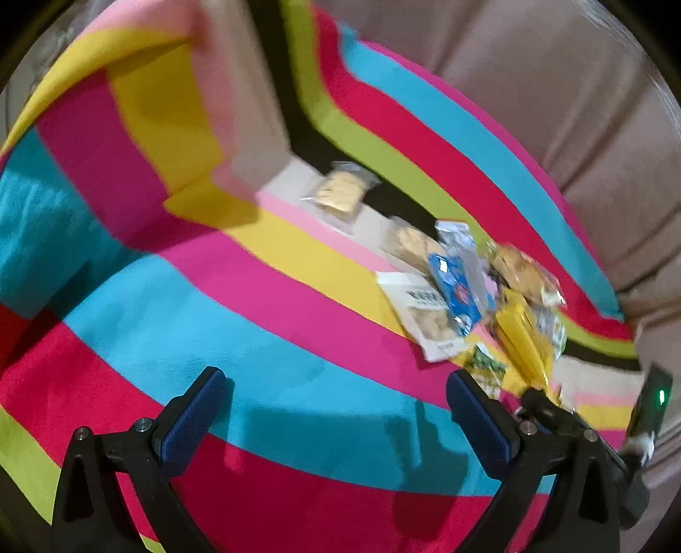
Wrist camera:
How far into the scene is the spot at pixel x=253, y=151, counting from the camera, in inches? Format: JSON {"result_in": 7.4}
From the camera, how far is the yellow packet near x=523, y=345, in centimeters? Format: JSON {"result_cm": 21.8}
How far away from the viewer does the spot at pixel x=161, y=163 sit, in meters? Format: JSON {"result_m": 0.112}
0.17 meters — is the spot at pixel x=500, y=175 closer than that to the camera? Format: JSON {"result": false}
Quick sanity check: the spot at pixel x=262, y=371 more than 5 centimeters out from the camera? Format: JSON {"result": true}
